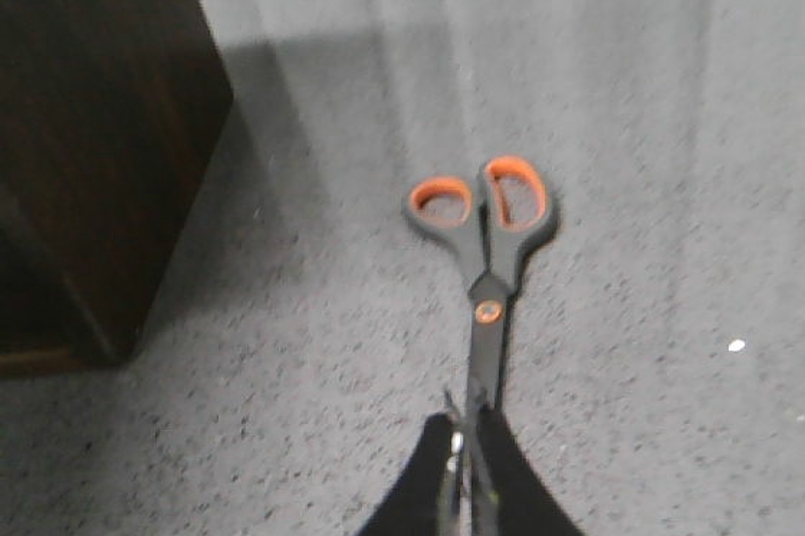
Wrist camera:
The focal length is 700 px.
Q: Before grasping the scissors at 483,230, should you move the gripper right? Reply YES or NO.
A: YES
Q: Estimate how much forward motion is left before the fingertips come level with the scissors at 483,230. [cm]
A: about 23.7 centimeters
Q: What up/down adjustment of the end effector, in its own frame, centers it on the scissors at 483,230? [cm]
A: down by 3.4 centimeters
